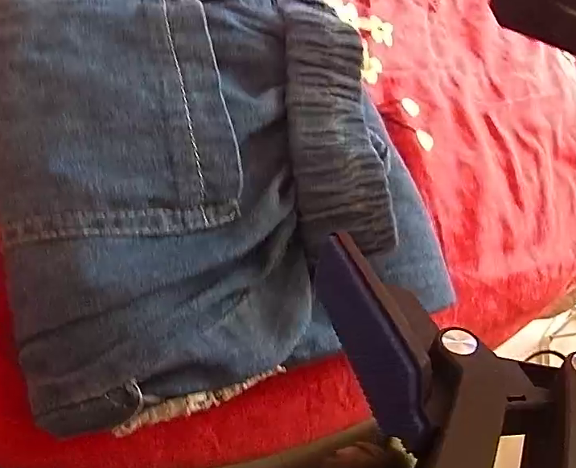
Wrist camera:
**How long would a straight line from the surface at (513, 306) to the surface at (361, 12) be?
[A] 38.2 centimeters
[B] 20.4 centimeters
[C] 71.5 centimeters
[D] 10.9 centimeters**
B

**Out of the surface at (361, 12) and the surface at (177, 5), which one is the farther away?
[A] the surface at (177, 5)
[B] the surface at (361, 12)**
B

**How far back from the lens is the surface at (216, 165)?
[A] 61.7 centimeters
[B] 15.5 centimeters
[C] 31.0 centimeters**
B

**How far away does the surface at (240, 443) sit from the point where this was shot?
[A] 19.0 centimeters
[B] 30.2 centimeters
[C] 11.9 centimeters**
A

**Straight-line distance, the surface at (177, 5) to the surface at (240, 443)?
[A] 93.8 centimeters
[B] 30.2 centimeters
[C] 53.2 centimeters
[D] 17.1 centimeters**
D

